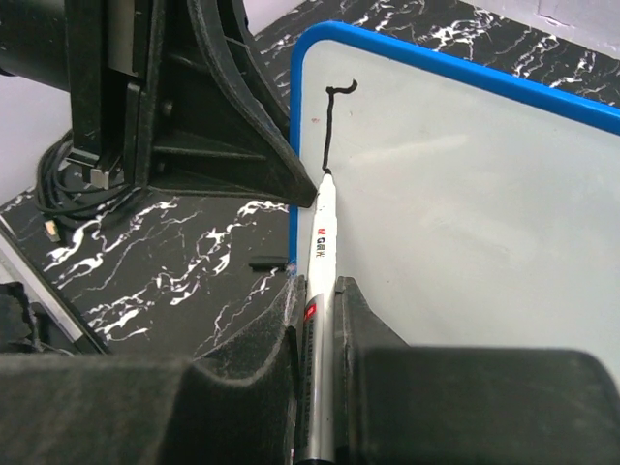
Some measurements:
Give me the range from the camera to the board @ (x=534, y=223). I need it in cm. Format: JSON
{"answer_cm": 15.2}
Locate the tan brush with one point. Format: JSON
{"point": null}
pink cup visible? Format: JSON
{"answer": false}
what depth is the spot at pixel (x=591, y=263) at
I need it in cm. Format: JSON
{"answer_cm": 14.5}
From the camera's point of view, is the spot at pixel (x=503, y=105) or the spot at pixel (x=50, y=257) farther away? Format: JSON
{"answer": "spot at pixel (x=50, y=257)"}
